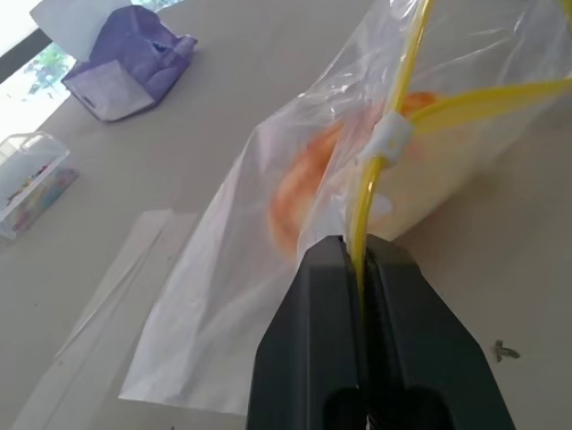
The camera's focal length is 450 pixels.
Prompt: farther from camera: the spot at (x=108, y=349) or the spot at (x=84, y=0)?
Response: the spot at (x=84, y=0)

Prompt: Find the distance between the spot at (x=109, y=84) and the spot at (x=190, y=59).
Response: 10.0 cm

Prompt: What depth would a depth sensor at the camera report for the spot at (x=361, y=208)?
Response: 8.6 cm

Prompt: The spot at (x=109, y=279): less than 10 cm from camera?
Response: no

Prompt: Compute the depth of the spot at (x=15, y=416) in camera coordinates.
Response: 25.4 cm

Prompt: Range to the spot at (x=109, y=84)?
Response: 48.6 cm

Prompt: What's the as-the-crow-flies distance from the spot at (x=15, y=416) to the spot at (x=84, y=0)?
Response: 43.2 cm

